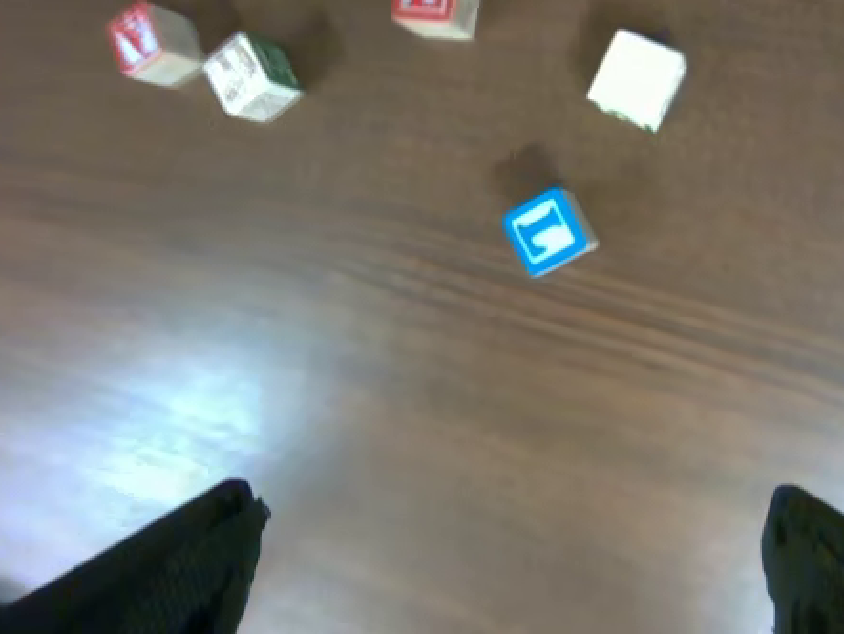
Let me know the depth of the pale tan block at x=251, y=77.
a. 23.4 inches
b. 6.5 inches
c. 12.3 inches
d. 3.4 inches
c. 12.3 inches

I'm curious how wide the pale tan block at x=251, y=77 is.
a. 5.8 inches
b. 2.6 inches
c. 1.7 inches
d. 3.8 inches
c. 1.7 inches

Looking at this photo, what's the depth of the blue-faced block at x=552, y=233?
a. 15.9 inches
b. 7.3 inches
c. 10.8 inches
d. 5.0 inches
c. 10.8 inches

